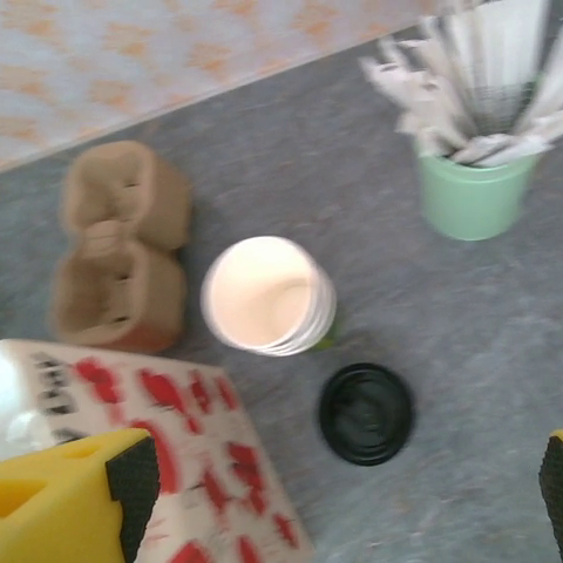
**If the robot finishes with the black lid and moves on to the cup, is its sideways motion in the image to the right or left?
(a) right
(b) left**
(b)

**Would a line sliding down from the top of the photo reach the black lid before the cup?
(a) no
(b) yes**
(a)

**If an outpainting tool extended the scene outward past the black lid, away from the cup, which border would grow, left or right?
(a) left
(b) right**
(b)

